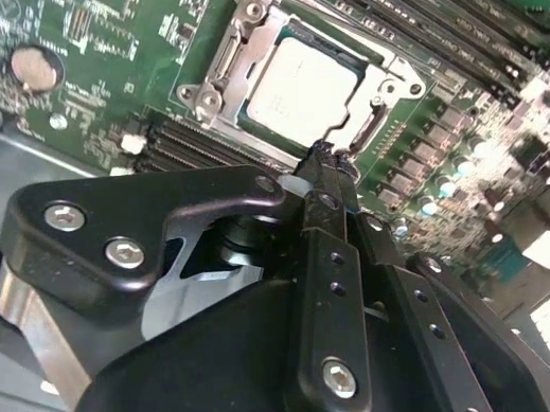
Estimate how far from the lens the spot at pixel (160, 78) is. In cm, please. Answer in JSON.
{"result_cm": 20.1}
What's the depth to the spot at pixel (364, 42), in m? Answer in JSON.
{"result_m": 0.183}
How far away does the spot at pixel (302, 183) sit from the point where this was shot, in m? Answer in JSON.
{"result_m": 0.131}
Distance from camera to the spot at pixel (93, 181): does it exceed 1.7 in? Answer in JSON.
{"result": true}
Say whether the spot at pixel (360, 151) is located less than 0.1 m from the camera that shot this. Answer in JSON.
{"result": false}
